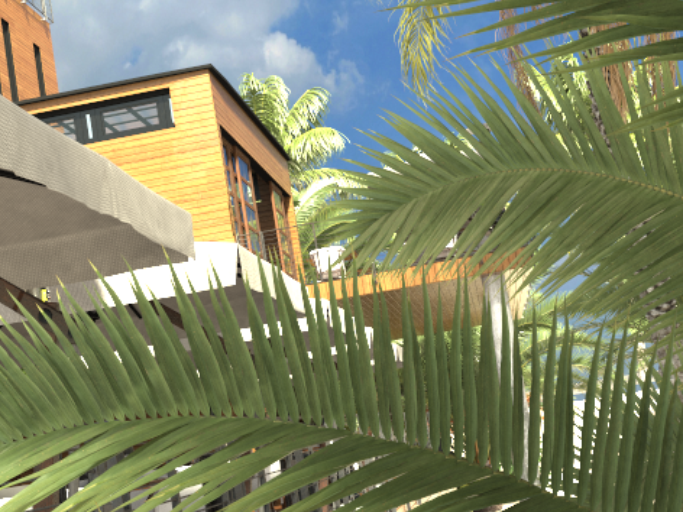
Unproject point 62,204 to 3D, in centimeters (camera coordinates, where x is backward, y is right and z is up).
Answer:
(-532, -116, 21)

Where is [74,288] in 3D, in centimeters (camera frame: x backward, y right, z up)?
(-658, -137, -17)

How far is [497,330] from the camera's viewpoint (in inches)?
812

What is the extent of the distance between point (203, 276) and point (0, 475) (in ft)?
15.3

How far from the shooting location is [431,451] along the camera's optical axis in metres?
1.77

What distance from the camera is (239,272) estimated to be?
8411mm

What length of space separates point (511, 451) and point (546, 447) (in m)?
0.05

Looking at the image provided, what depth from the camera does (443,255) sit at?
22.4 metres

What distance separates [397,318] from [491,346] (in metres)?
24.2

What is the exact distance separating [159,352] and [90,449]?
0.24m

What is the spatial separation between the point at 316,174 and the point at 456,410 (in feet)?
148

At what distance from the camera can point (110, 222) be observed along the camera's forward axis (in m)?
5.50

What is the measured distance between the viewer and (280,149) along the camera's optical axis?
2756cm

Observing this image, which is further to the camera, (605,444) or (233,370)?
(233,370)

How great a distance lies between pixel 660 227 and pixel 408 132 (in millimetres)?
815

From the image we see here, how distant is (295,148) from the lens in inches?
1748

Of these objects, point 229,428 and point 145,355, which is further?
point 145,355

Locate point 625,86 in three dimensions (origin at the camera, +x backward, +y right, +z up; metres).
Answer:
(-2.51, 0.55, 0.33)

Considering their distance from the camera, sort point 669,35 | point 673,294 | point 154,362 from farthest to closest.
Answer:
point 669,35 → point 673,294 → point 154,362

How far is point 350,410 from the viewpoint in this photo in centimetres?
183

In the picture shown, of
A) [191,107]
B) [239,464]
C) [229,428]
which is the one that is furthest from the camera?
[191,107]

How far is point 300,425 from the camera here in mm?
1833

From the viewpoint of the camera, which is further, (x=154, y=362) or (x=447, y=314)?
(x=447, y=314)
